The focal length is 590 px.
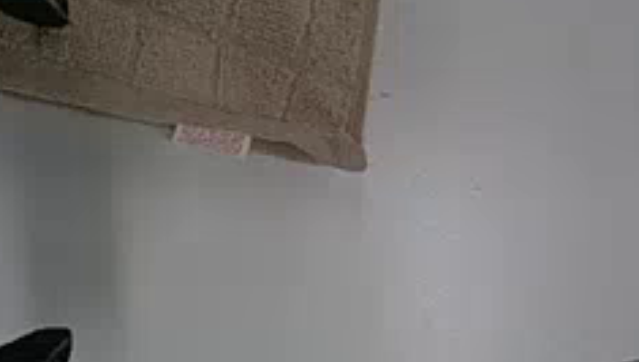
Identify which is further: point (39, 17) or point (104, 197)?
point (104, 197)

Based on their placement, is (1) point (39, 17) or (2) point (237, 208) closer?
(1) point (39, 17)

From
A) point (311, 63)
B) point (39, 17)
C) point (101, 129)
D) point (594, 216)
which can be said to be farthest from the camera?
point (594, 216)

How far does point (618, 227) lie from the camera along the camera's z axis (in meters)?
0.31

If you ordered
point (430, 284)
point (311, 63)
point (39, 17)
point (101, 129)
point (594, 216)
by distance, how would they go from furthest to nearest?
point (594, 216) → point (430, 284) → point (311, 63) → point (101, 129) → point (39, 17)

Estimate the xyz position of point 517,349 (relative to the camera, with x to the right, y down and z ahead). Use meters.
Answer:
(0.096, 0.081, 0.288)

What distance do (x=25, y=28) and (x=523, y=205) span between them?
0.728ft

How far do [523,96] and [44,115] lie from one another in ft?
0.67

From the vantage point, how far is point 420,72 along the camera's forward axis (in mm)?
251

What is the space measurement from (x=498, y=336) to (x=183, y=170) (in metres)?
0.17

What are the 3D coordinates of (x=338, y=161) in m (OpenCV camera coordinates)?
(0.007, -0.007, 0.229)

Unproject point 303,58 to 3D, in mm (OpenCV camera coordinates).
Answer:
(-6, -47, 225)

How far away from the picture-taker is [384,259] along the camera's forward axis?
25.1cm

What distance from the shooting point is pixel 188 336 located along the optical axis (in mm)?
217

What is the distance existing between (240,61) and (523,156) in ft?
0.47

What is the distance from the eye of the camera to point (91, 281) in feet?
0.66

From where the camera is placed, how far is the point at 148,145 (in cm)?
20.6

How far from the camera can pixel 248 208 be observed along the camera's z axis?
224mm

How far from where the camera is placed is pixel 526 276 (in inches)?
11.27

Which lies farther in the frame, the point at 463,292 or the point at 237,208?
the point at 463,292

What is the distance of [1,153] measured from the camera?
186 millimetres

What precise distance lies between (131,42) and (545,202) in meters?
0.20

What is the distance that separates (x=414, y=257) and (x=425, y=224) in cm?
1.5
